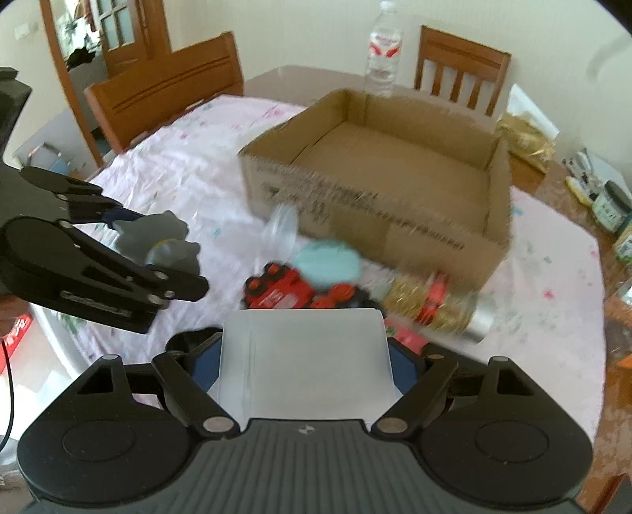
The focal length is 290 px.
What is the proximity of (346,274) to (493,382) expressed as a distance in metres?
0.181

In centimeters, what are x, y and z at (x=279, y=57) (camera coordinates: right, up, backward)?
(-14.0, 113.2, -125.8)

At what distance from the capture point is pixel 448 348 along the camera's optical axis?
0.663 ft

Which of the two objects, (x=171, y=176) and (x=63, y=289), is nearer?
(x=63, y=289)

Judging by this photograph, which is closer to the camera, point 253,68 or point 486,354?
point 486,354

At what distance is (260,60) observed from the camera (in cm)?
131.6

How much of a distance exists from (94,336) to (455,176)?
45.6 centimetres

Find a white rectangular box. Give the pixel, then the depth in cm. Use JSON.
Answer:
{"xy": [306, 360], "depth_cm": 12.4}

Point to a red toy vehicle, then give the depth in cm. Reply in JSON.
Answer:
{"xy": [276, 295], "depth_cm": 22.2}

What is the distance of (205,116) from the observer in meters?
0.467

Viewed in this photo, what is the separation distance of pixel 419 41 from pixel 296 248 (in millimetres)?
1173

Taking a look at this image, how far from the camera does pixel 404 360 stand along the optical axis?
108 mm

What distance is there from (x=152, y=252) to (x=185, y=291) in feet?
0.132

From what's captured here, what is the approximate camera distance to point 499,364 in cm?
7.6

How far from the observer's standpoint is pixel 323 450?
0.161ft

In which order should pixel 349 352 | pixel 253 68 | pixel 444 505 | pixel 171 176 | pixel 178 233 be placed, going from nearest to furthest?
pixel 444 505, pixel 349 352, pixel 178 233, pixel 171 176, pixel 253 68

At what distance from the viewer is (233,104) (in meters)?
0.491

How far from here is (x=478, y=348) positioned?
0.218 meters

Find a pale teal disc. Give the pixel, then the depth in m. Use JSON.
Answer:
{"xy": [327, 262], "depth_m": 0.248}

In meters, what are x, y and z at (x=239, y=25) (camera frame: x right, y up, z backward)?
(-0.368, 1.366, -1.174)

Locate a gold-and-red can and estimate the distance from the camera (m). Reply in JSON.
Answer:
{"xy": [430, 304], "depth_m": 0.205}
